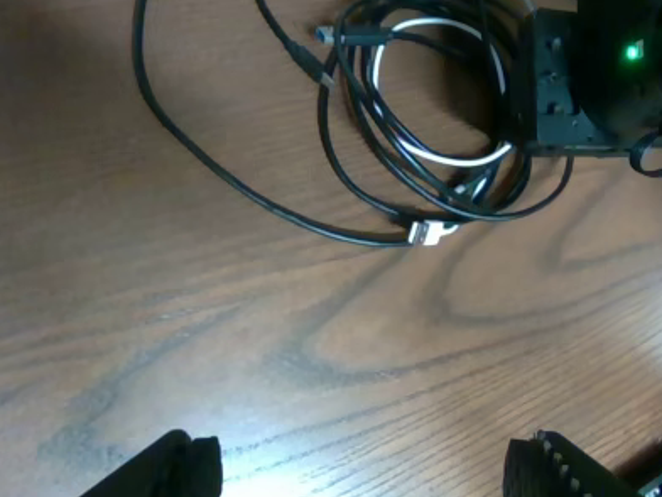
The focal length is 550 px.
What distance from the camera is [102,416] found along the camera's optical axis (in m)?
0.267

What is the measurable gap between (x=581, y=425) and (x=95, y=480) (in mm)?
300

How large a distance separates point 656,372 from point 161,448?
0.411 meters

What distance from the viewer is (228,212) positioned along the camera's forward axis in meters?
0.300

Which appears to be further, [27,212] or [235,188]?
[235,188]

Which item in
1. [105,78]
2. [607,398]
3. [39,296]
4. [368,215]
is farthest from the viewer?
[607,398]

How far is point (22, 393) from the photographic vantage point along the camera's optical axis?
10.15 inches

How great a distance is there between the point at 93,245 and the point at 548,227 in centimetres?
28.2

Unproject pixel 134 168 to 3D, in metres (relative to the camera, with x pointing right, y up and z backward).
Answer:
(-0.099, 0.040, -0.287)

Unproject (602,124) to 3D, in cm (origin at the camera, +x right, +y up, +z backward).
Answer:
(13.0, 5.9, -25.6)

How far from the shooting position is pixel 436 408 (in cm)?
32.6

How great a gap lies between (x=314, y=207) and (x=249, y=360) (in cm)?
9.3

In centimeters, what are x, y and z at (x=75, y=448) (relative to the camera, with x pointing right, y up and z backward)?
(-12.0, -9.5, -26.1)

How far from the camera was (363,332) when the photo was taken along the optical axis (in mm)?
317

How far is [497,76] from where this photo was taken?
1.147 ft

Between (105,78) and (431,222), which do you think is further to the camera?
(431,222)

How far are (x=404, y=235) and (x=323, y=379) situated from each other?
98 millimetres

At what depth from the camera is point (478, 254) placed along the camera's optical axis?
0.349 meters

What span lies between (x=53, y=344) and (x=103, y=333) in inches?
0.87

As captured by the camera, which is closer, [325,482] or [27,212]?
[27,212]

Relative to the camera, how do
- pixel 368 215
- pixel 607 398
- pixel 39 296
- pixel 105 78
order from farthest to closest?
pixel 607 398 → pixel 368 215 → pixel 105 78 → pixel 39 296

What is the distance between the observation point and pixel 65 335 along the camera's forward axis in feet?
0.875

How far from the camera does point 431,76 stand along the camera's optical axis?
35.3 cm
